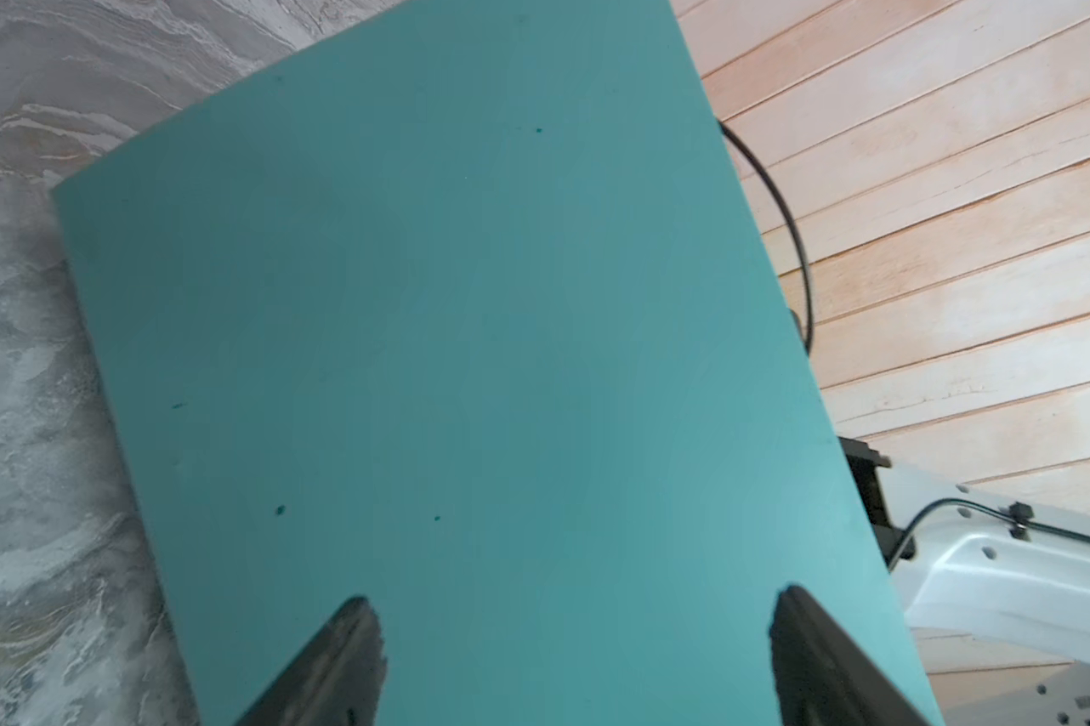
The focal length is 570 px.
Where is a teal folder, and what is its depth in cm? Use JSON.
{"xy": [463, 391], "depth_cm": 18.3}
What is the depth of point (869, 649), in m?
0.157
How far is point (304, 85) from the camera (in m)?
0.195
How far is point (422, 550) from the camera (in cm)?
18.3
